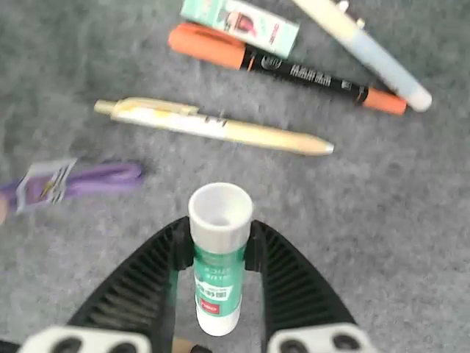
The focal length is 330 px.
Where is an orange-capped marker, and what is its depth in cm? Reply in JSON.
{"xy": [208, 44], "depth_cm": 18.6}
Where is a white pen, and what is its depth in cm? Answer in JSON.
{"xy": [328, 15], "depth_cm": 18.1}
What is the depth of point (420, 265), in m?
0.25
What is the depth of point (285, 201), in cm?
23.0
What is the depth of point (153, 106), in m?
0.20
